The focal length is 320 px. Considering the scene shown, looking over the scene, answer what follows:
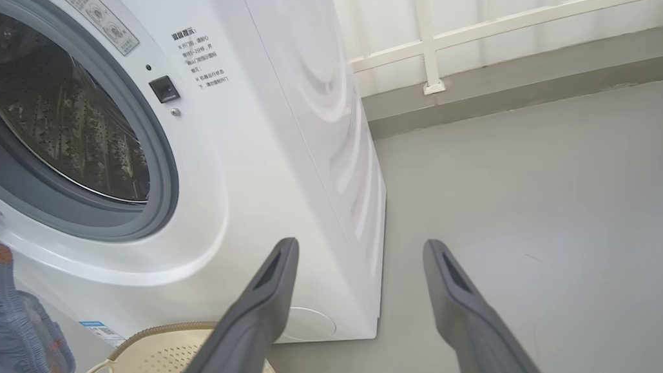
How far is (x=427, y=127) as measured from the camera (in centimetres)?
93.5

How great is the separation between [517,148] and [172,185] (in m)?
0.725

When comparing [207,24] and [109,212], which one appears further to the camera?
[109,212]

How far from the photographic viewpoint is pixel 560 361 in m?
0.369

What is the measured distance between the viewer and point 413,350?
17.54 inches

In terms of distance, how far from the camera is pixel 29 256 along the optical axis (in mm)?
470

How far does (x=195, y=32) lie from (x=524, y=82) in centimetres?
88.6

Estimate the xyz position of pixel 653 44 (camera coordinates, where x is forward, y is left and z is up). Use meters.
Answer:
(0.770, -0.864, 0.387)

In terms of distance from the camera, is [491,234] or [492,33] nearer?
[491,234]

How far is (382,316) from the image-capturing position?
1.683 ft

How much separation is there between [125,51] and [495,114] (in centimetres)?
87.4

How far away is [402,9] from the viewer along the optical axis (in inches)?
34.68

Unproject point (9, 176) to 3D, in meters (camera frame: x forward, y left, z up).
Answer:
(0.433, 0.436, 0.014)

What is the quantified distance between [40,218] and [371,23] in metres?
0.864

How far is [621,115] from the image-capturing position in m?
0.684

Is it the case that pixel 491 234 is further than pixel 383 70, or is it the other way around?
pixel 383 70

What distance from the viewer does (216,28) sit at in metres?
0.235
